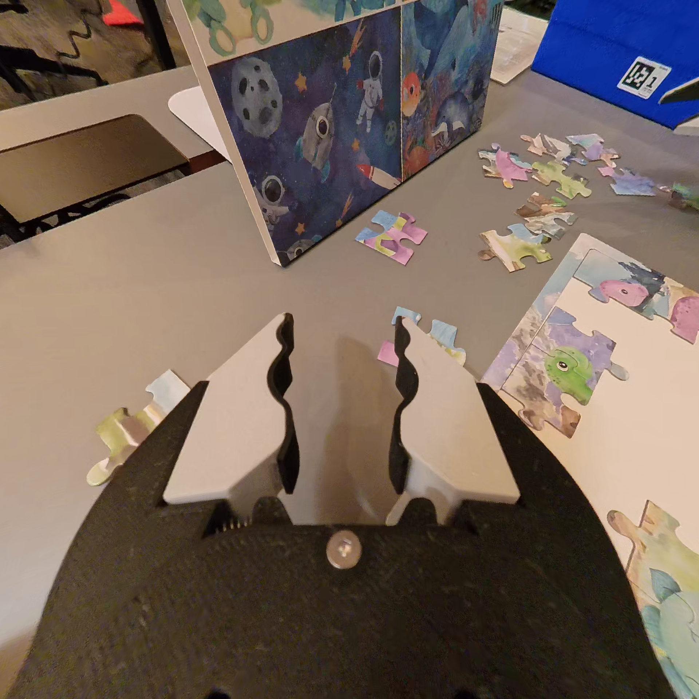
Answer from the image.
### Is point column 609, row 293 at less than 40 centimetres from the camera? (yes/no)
Yes.

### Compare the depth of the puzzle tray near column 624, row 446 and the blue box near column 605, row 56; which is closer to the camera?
The puzzle tray.

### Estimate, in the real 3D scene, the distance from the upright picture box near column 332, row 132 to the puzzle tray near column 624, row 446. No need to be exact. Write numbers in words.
Twenty-seven centimetres.

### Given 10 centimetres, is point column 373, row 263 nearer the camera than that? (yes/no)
No.

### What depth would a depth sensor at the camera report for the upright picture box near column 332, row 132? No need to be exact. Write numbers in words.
Twenty centimetres.

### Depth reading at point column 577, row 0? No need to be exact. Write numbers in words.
Thirty-five centimetres.

